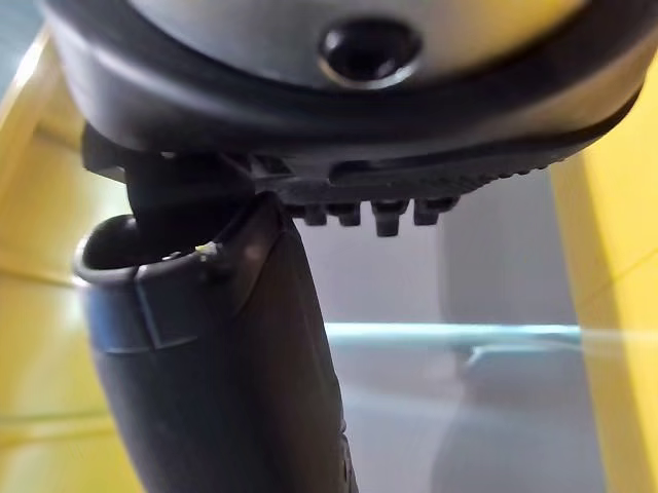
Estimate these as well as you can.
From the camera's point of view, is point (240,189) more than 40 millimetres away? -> yes
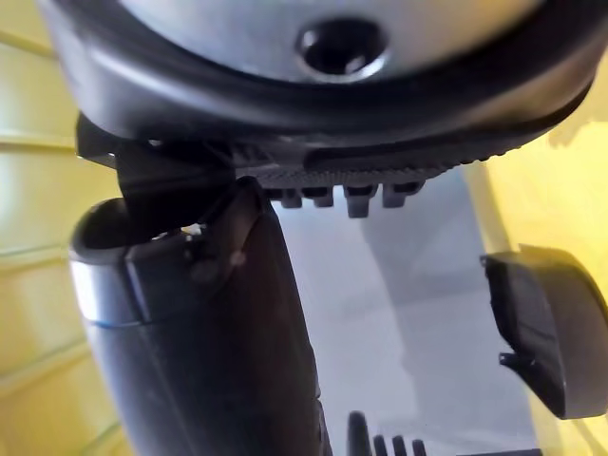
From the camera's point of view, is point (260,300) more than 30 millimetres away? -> yes
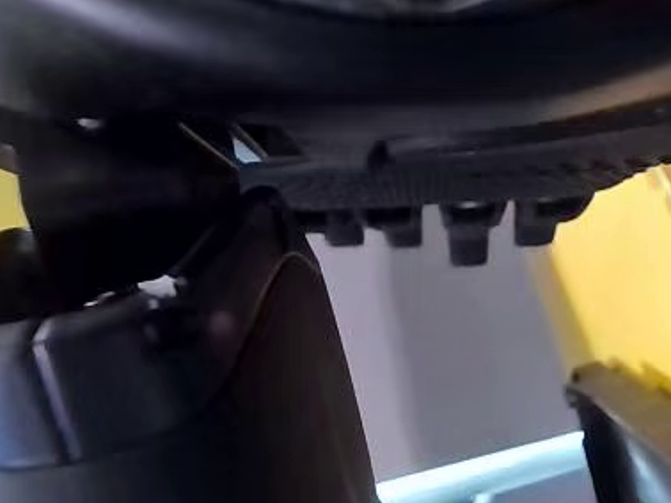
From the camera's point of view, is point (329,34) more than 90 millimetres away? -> no
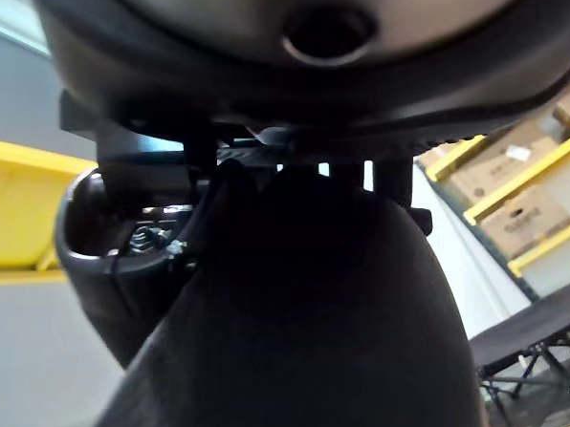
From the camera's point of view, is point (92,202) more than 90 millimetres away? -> no
